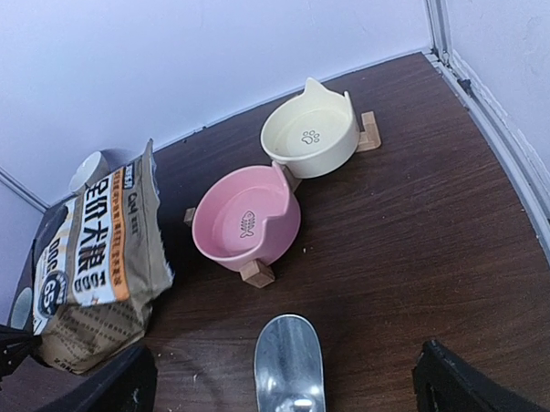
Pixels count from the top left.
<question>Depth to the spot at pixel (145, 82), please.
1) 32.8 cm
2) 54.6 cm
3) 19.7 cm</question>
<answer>2)</answer>
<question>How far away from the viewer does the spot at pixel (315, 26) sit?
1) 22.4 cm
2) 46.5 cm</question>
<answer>2)</answer>
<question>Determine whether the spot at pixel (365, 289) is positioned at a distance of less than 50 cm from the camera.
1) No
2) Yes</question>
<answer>2)</answer>
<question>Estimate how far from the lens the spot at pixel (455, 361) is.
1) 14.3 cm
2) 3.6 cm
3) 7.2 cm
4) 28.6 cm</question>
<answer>3)</answer>
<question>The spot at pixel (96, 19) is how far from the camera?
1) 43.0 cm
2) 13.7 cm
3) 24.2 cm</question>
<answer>1)</answer>
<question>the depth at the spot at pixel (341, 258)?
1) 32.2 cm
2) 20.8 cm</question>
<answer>1)</answer>
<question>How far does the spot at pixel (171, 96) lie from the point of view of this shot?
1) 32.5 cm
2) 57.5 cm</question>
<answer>2)</answer>
